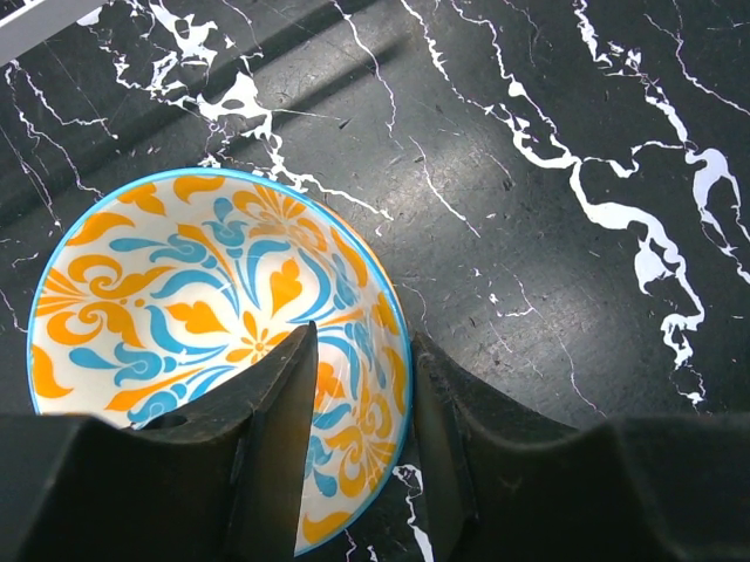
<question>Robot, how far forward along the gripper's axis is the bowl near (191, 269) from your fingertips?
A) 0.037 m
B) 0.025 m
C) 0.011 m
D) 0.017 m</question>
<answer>A</answer>
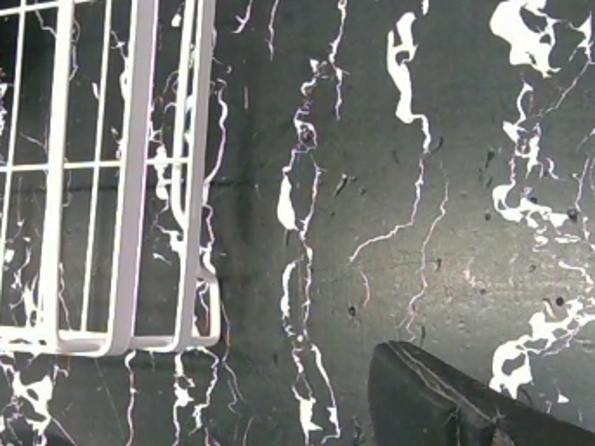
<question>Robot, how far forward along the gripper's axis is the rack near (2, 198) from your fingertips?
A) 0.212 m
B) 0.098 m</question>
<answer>A</answer>
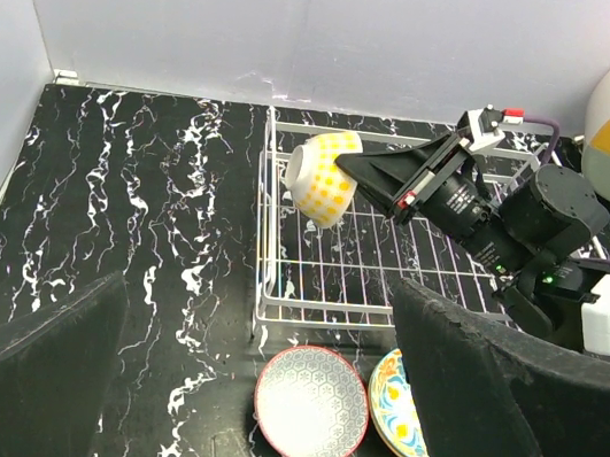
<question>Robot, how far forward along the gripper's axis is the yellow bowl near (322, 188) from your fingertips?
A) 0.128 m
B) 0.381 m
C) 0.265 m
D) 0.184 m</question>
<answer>C</answer>
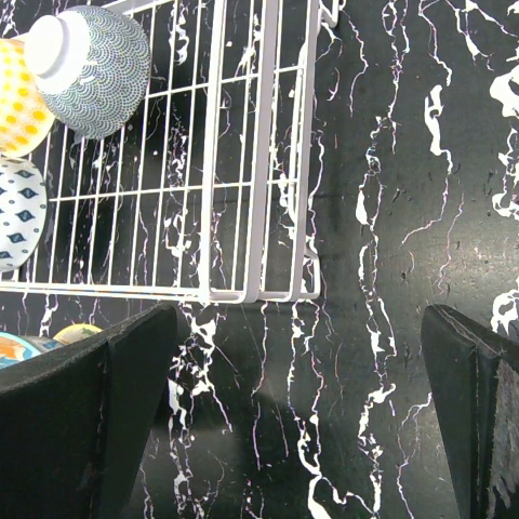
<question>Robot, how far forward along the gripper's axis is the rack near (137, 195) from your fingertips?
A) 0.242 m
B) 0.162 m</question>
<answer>A</answer>
